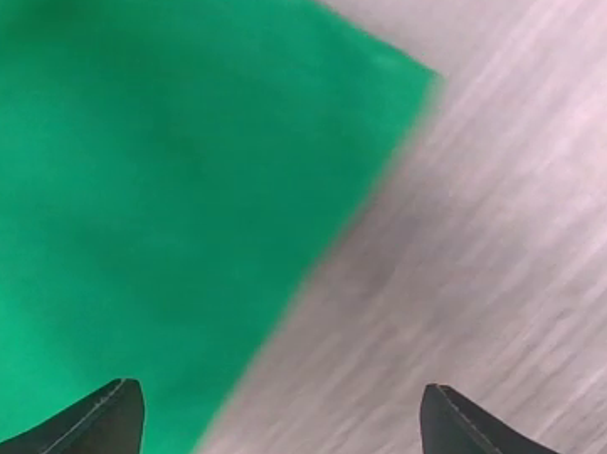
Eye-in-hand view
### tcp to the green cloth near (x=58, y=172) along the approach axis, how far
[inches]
2 inches.

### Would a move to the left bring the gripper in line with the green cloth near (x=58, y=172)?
Yes.

